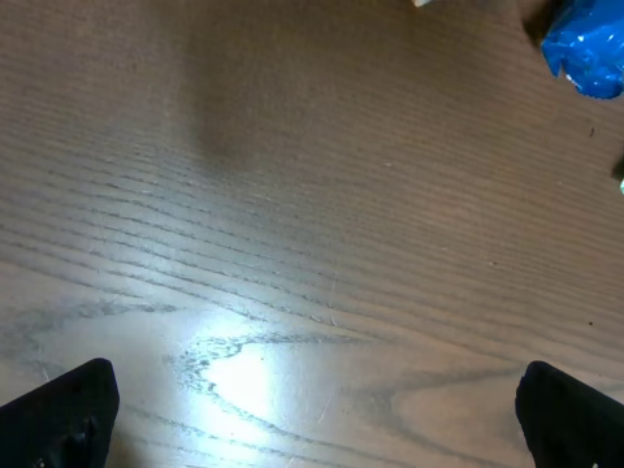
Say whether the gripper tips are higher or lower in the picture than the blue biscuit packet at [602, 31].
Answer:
lower
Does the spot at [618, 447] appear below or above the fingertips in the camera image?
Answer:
below
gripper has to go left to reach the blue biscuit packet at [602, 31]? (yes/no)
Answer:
no
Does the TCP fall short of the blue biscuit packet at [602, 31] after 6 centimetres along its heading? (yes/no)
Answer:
yes
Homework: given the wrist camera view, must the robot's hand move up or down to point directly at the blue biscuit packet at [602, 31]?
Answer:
up
